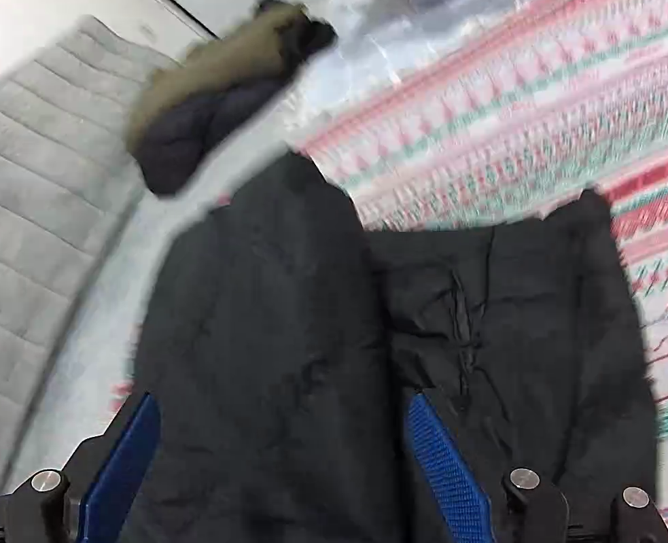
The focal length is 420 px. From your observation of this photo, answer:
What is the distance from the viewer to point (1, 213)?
75.5cm

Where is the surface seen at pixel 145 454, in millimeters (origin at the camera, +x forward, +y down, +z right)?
(91, 46, -46)

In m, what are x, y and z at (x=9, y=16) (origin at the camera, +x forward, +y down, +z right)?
(1.044, -1.025, -1.212)

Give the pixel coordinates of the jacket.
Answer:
(271, 386)

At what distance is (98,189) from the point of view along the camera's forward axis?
0.964 m

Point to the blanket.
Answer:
[658, 162]

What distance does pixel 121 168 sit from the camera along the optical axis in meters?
1.035

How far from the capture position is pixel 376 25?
617 millimetres

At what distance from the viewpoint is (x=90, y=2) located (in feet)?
4.459

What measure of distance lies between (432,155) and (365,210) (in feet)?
0.262

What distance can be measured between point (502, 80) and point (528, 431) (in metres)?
0.314

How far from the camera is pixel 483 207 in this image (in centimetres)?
29.5

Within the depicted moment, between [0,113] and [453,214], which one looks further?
[0,113]

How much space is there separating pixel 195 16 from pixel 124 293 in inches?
68.61

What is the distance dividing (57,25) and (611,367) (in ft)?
6.220

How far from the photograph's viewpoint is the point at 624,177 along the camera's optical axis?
8.87 inches

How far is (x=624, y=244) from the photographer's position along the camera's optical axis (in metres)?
0.208

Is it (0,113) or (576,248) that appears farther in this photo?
(0,113)
